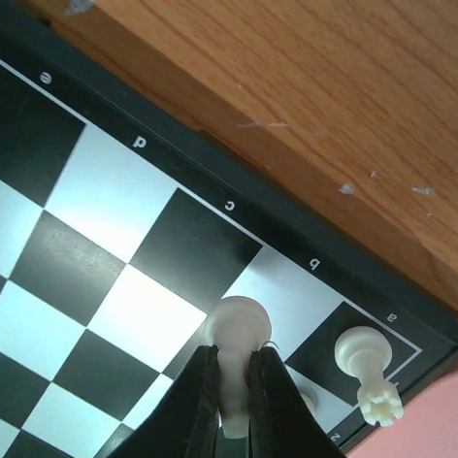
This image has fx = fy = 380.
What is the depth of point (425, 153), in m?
0.119
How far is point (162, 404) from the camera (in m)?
0.061
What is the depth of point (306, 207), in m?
0.124
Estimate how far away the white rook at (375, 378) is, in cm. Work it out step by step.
Actual size ≈ 2.9 cm
Edge pixels: (350, 328), (395, 419)
Size in the image = √((395 − 350)² + (419 − 328)²) = 102 px
Depth = focal length × actual size ÷ size in the image = 380 × 2.9 ÷ 102 = 10.8 cm
